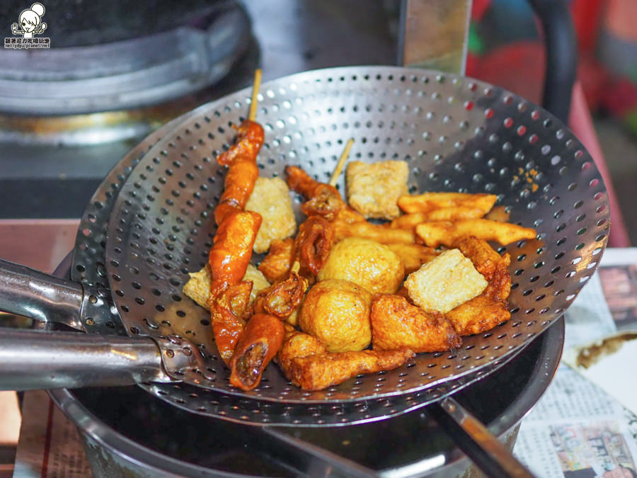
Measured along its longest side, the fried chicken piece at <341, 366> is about 0.064 m.
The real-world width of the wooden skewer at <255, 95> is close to 0.004 m.
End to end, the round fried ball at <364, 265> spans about 0.043 m.
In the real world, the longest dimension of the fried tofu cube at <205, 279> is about 0.048 m.
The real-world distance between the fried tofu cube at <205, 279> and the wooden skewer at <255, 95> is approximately 0.131 m.
